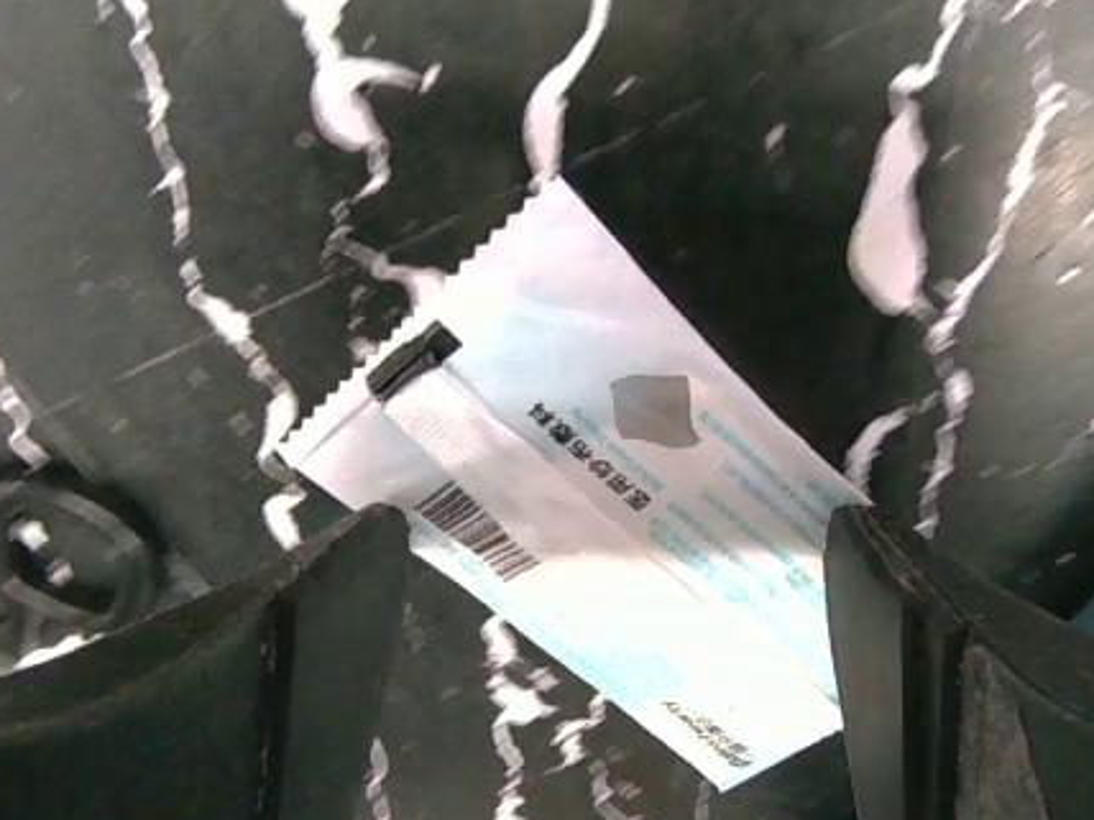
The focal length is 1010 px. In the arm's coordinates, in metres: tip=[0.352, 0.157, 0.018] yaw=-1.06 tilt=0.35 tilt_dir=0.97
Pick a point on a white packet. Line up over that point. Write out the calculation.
White packet: at (591, 473)
Spot straight below the gripper: (618, 505)
Gap right in the image ≈ -0.004 m
Gap up in the image ≈ 0.006 m
Image right, in the arm's axes = (cos(yaw), sin(yaw)) = (cos(-1.06), sin(-1.06)) = (0.489, -0.872)
Image up, in the arm's axes = (-sin(yaw), cos(yaw)) = (0.872, 0.489)
Move = gap right × image right + gap up × image up = -0.004 × (0.489, -0.872) + 0.006 × (0.872, 0.489) = (0.003, 0.006) m
Goal = tip + move = (0.352, 0.157) + (0.003, 0.006) = (0.355, 0.163) m
Length of the move = √(0.003² + 0.006²) = 0.007 m
Lined up before moving (within 0.02 m)? 0.007 < 0.02, so yes
